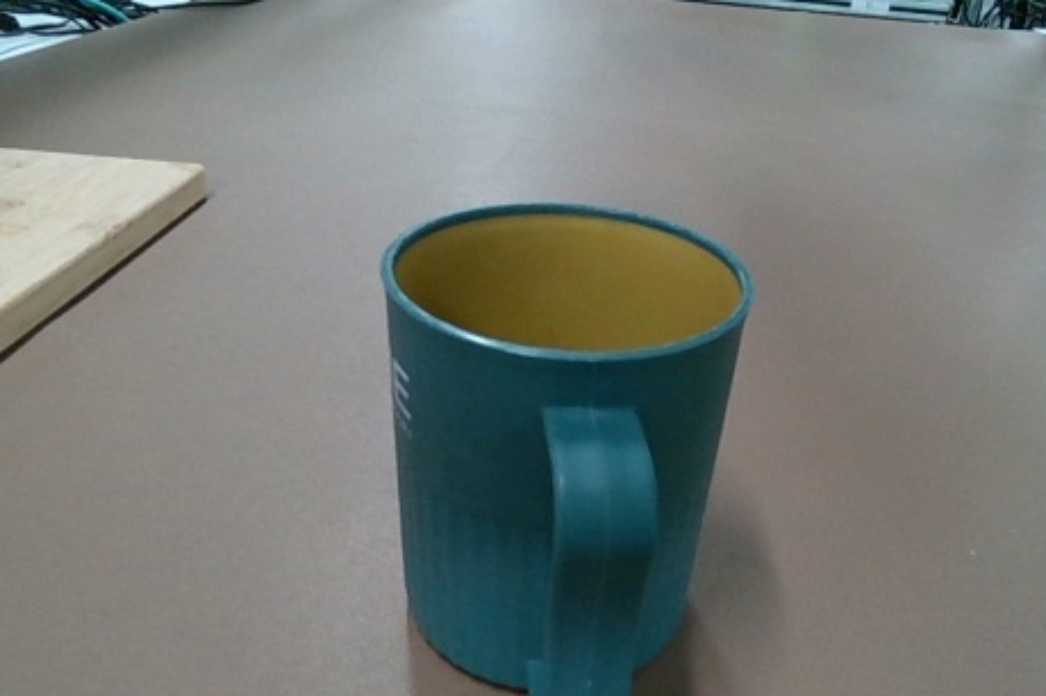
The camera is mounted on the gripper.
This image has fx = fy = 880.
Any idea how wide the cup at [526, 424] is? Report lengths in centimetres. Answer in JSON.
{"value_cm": 7.0}
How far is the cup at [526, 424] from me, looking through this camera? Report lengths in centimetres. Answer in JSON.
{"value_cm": 16.9}
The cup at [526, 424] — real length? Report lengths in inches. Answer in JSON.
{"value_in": 4.6}
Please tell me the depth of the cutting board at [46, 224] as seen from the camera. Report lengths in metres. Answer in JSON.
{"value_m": 0.400}
